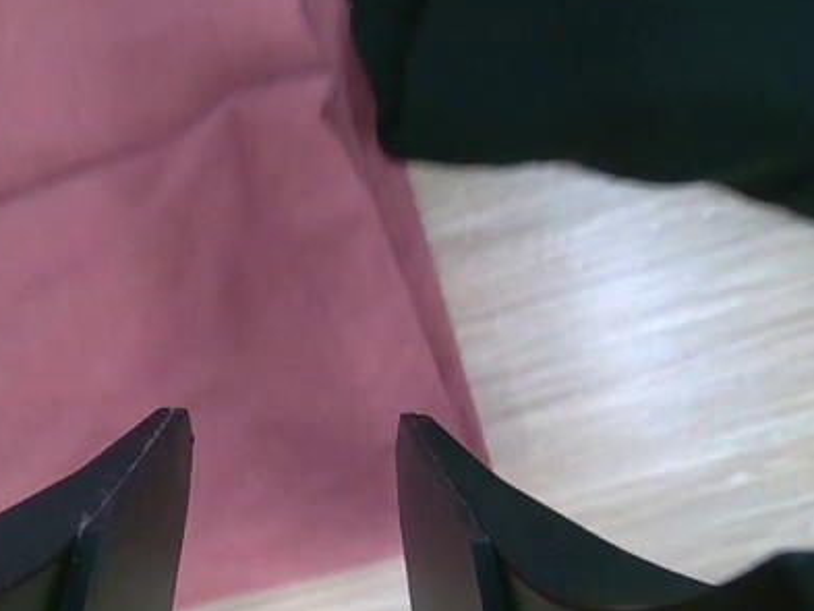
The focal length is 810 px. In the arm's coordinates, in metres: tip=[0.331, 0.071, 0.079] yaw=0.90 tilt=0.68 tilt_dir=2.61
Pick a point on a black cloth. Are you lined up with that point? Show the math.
Black cloth: at (736, 13)
Going straight down, the gripper lands at: (320, 356)
Gap right in the picture ~ 0.077 m
Gap up in the picture ~ 0.077 m
Picture right, in the arm's axes = (cos(yaw), sin(yaw)) = (cos(0.90), sin(0.90)) = (0.622, 0.783)
Picture up, in the arm's axes = (-sin(yaw), cos(yaw)) = (-0.783, 0.622)
Move = gap right * picture right + gap up * picture up = 0.077 * (0.622, 0.783) + 0.077 * (-0.783, 0.622) = (-0.012, 0.108) m
Goal = tip + move = (0.331, 0.071) + (-0.012, 0.108) = (0.319, 0.179) m
Distance to move = sqrt((-0.012)**2 + 0.108**2) = 0.109 m
Lined up (within 0.02 m)? 0.109 >= 0.02, so no
